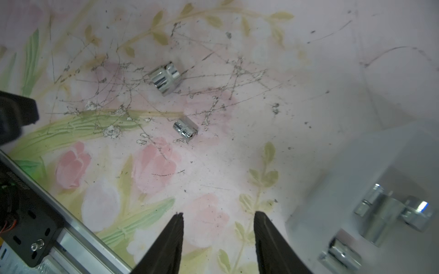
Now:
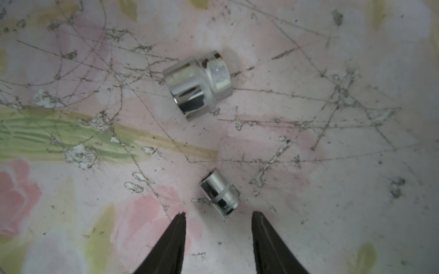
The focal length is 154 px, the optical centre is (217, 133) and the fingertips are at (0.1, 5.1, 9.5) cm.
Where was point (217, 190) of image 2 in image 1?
[180, 126]
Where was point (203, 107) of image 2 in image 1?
[170, 89]
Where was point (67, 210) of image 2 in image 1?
[106, 164]
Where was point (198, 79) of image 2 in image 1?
[163, 74]
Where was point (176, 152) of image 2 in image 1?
[162, 117]
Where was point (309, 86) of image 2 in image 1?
[222, 69]
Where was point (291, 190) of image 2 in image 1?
[223, 122]
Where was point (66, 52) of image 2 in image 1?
[100, 79]
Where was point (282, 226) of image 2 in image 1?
[223, 144]
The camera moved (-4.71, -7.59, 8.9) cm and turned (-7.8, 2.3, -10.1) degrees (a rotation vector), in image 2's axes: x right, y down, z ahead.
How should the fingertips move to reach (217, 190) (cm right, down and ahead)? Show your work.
Same point in image 1: (180, 126)
Lens distortion: small
Without the rotation = (180, 126) rotated by (7.8, -2.3, 10.1) degrees = (176, 97)
Shift in y = 97 − 190 = -93 px
Pixels from centre = 97 − 133 = -36 px
Depth = (focal length × move down − pixels from centre × move ahead) ÷ shift = (154 × (-7.59) − (-36) × 8.9) ÷ (-93) = (-1168.86 − (-320.4)) ÷ (-93) = -848.46 ÷ (-93) = 9.1 cm
Right of the camera ≈ 0.0 cm
Down from the camera ≈ 3.1 cm
Offset = (right, down, depth) − fingertips = (0.0, 3.1, 9.1) − (0.1, 5.1, 9.5) = (-0.1, -2.0, -0.4) cm
Would the fingertips close on that exact spot? no
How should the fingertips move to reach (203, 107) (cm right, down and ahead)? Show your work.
Same point in image 1: (170, 89)
Lens distortion: small
Without the rotation = (170, 89) rotated by (7.8, -2.3, 10.1) degrees = (171, 56)
Shift in y = 56 − 107 = -51 px
Pixels from centre = 56 − 133 = -77 px
Depth = (focal length × move down − pixels from centre × move ahead) ÷ shift = (154 × (-7.59) − (-77) × 8.9) ÷ (-51) = (-1168.86 − (-685.3)) ÷ (-51) = -483.56 ÷ (-51) = 9.5 cm
Right of the camera = (x − centre x) × depth ÷ focal length = (203 − 217) × 9.5 ÷ 154 = -0.9 cm
Down from the camera = (y − centre y) × depth ÷ focal length = (107 − 133) × 9.5 ÷ 154 = -1.6 cm
Offset = (right, down, depth) − fingertips = (-0.9, -1.6, 9.5) − (0.1, 5.1, 9.5) = (-1.0, -6.7, 0.0) cm
Would the fingertips close on that exact spot? no
